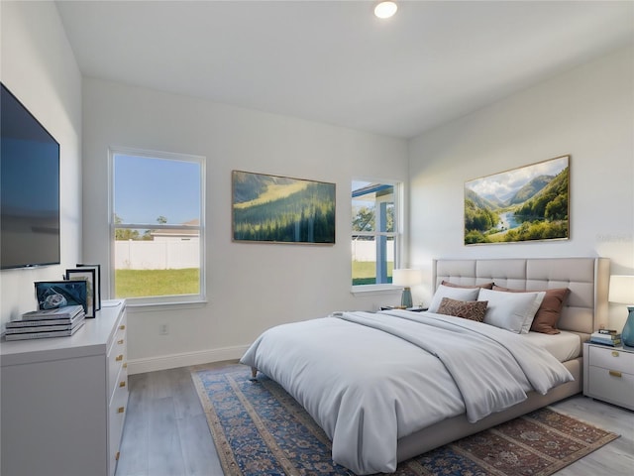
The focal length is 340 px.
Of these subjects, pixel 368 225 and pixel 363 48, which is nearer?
pixel 363 48

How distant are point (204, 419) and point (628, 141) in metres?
4.03

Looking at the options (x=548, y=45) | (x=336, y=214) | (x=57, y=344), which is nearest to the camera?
(x=57, y=344)

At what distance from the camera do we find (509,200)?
12.0ft

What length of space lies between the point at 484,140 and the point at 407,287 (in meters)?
2.08

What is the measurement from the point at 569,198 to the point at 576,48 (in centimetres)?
129

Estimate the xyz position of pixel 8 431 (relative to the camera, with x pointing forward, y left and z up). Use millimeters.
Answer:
(1271, 1171, -735)

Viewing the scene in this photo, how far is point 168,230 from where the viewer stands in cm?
362

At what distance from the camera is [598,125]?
298 centimetres

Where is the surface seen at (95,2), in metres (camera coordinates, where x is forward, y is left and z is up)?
(2.29, 1.51, 1.61)

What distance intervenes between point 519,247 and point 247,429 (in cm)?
317

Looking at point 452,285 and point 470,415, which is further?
point 452,285

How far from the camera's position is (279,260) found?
411 cm

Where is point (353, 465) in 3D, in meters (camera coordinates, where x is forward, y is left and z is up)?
(1.65, -0.18, -1.12)

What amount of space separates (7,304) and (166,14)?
2126 mm

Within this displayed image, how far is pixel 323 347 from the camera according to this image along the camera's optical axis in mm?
2297

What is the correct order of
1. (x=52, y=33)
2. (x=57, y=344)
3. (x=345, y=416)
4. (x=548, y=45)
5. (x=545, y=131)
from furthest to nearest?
1. (x=545, y=131)
2. (x=548, y=45)
3. (x=52, y=33)
4. (x=345, y=416)
5. (x=57, y=344)

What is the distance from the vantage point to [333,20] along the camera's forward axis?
2455 millimetres

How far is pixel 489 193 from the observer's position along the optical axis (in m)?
3.88

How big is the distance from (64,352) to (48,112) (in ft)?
5.35

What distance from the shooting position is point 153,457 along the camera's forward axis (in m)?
1.96

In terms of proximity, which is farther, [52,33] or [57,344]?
[52,33]

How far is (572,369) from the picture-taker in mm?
2699
